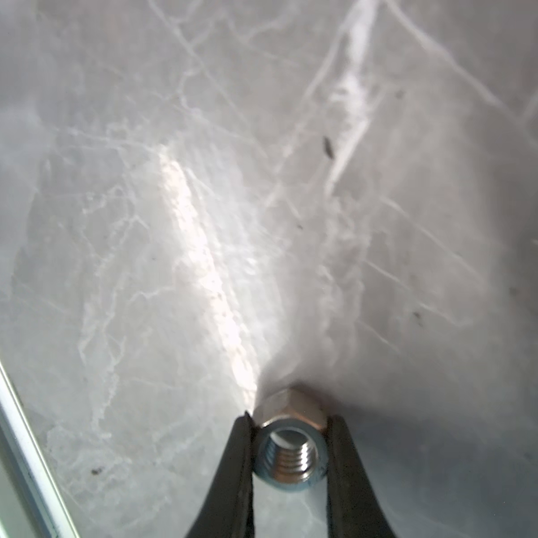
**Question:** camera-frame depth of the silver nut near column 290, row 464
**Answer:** Around 7.3cm

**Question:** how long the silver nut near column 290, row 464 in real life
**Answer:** Around 2.8cm

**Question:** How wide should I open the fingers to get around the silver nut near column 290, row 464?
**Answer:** Around 2.0cm

